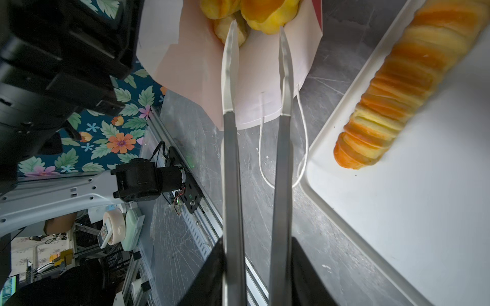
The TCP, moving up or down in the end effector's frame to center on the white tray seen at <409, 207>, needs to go 5cm down.
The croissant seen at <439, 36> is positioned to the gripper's right.
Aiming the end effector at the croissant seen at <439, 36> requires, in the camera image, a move up.
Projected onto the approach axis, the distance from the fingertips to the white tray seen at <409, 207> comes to 8cm.
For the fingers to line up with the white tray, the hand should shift 17cm right.
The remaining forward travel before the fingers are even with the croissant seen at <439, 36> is 11cm.
